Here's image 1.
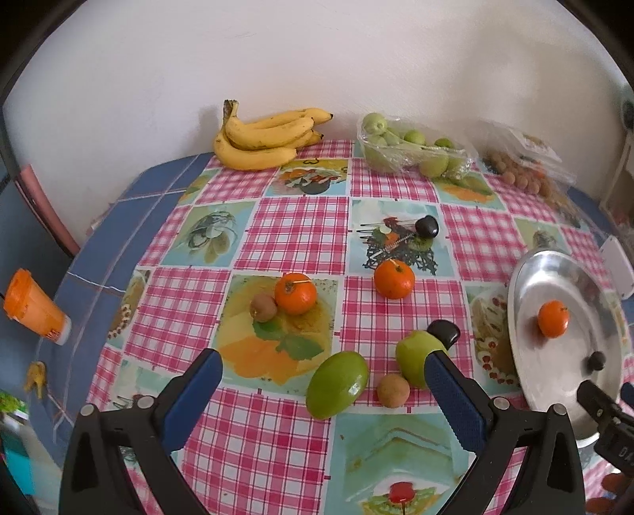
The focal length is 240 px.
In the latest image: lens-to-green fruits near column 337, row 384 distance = 15.7cm
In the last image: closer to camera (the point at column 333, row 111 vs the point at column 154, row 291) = the point at column 154, row 291
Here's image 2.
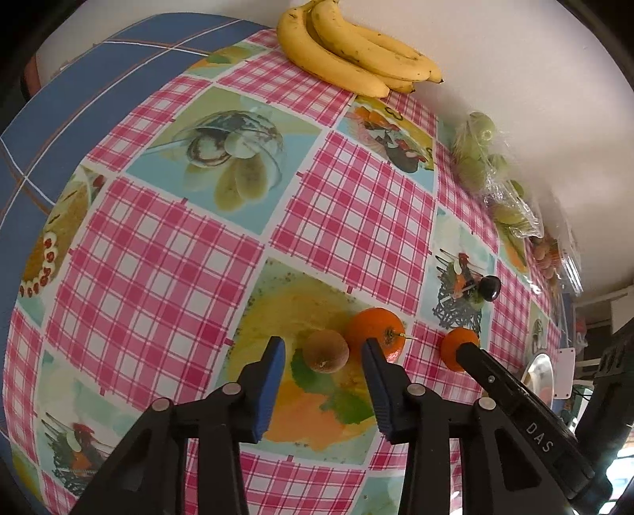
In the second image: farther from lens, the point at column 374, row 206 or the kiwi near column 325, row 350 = the point at column 374, row 206
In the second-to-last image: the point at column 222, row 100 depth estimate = 37.8cm
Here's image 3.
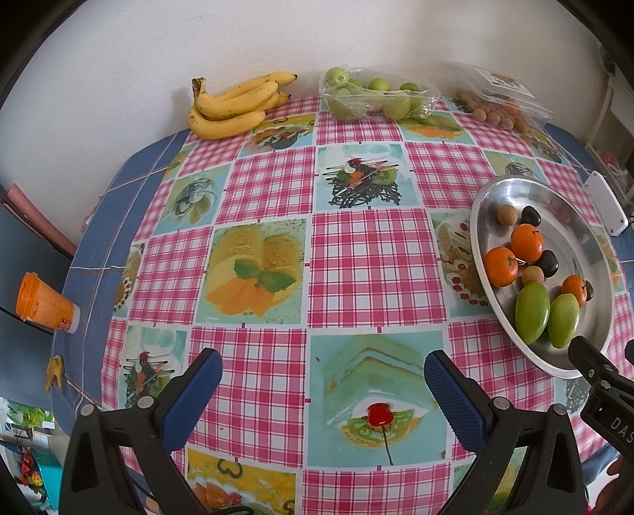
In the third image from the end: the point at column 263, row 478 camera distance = 14.1cm
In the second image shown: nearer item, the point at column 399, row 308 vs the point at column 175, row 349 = the point at column 175, row 349
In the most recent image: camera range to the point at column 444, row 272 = 21.1cm
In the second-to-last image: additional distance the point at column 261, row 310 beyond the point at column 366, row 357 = 3.6cm
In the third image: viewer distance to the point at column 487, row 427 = 5.2cm
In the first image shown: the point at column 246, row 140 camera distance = 35.6cm
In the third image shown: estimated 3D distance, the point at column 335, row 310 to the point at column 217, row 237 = 16.7cm
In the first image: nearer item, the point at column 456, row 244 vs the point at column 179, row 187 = the point at column 456, row 244
